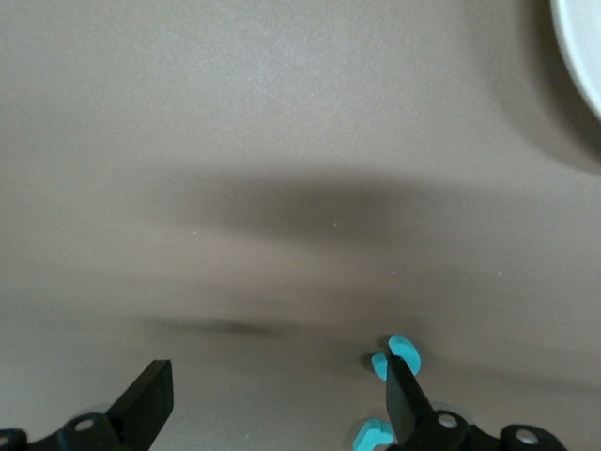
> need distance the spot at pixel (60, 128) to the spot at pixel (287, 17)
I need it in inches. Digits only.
4.7
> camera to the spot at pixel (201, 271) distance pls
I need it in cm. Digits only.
19.1
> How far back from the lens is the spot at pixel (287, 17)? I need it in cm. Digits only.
16.0
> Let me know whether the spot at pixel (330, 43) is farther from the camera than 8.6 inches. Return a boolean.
false
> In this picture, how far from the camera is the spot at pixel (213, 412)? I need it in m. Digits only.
0.214
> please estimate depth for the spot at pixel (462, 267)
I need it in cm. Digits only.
18.7
